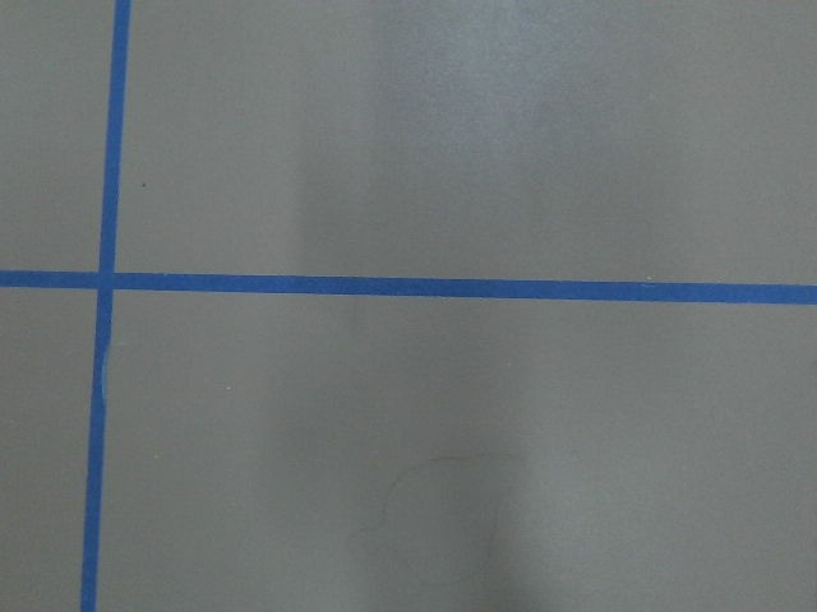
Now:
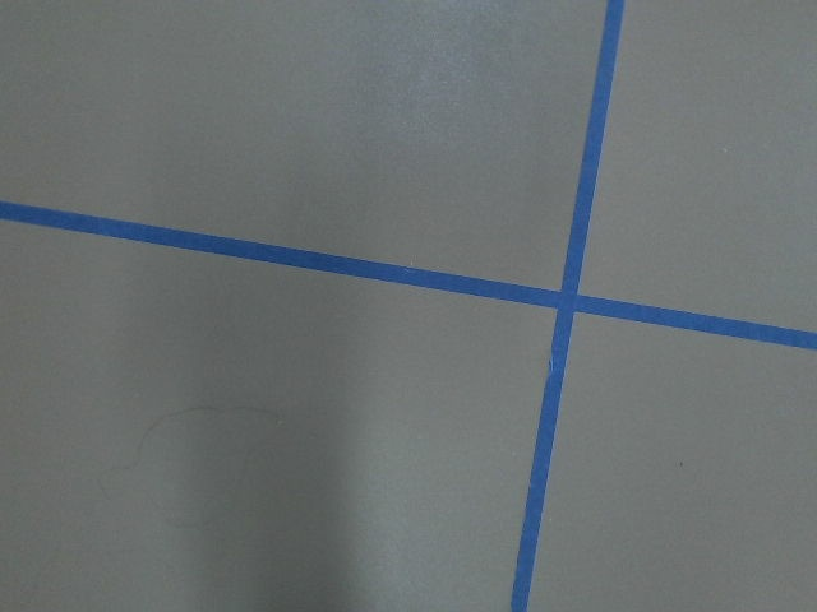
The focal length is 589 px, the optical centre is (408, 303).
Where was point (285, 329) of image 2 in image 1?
[519, 366]
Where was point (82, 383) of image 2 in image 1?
[320, 444]
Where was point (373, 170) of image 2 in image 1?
[591, 183]
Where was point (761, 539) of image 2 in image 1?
out of view
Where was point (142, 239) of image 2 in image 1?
[361, 291]
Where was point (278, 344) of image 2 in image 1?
[515, 383]
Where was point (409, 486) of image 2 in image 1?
[681, 523]
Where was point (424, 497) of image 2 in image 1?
[700, 535]
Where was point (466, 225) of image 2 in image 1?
[705, 226]
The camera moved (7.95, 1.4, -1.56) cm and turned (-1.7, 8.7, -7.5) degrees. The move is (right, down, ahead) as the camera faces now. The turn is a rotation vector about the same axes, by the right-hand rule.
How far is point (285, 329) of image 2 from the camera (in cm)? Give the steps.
Same point in image 1: (519, 366)
Lens distortion: small
With the camera's turn undone = (519, 366) rotated by (1.7, -8.7, 7.5) degrees = (421, 355)
Disparity in x = 421 - 285 = 136 px
Pixels from centre = 421 - 408 = 13 px
Depth = (focal length × move right - pixels from centre × move ahead) / disparity = (589 × 7.95 - 13 × (-1.56)) / 136 = (4682.55 - (-20.28)) / 136 = 4702.83 / 136 = 34.6 cm
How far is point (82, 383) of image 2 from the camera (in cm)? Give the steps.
Same point in image 1: (320, 444)
Lens distortion: small
With the camera's turn undone = (320, 444) rotated by (1.7, -8.7, 7.5) degrees = (209, 412)
Disparity in x = 209 - 82 = 127 px
Pixels from centre = 209 - 408 = -199 px
Depth = (focal length × move right - pixels from centre × move ahead) / disparity = (589 × 7.95 - (-199) × (-1.56)) / 127 = (4682.55 - 310.44) / 127 = 4372.11 / 127 = 34.4 cm
